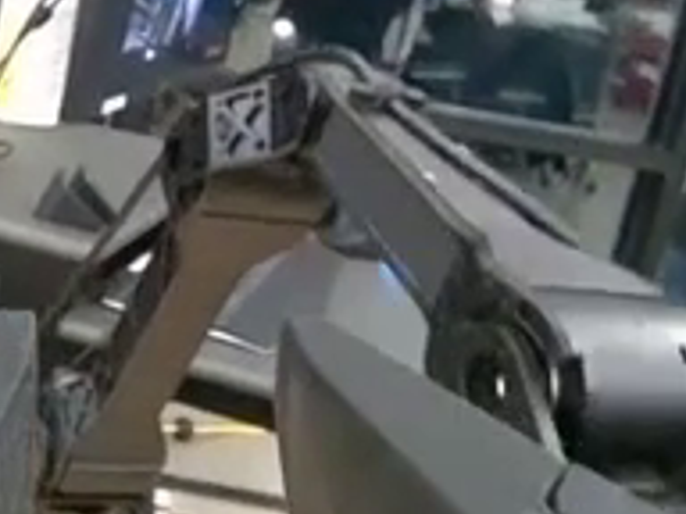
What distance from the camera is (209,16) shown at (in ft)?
4.721

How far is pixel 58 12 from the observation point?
1442 millimetres

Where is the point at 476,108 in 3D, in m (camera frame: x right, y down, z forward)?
(0.389, -0.463, 3.756)

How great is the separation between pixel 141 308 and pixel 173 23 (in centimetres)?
70.9

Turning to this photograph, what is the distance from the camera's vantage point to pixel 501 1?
12.092 ft

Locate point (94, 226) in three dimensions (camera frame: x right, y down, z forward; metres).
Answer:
(-0.255, -0.030, 1.177)

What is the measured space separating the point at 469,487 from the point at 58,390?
2.229 ft

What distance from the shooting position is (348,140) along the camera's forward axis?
19.66 inches

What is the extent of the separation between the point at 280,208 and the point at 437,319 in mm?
169

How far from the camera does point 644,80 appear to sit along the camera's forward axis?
3.834 m

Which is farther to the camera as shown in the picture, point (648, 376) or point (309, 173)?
point (309, 173)

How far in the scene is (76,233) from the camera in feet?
3.799

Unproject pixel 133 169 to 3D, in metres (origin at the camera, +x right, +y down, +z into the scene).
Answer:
(-0.248, -0.103, 1.362)

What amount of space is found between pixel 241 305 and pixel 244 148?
29.55 inches

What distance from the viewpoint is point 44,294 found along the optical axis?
1153 millimetres

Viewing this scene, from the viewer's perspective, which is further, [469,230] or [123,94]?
[123,94]

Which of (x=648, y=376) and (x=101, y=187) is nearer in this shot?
(x=648, y=376)

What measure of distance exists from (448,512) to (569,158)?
379.8 centimetres

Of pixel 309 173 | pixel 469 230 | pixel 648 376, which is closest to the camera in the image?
pixel 648 376

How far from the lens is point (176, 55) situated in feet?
4.414

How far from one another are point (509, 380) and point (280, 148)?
19.1 cm

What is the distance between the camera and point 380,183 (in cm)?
47.5

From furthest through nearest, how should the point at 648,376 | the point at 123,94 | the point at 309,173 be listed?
the point at 123,94, the point at 309,173, the point at 648,376
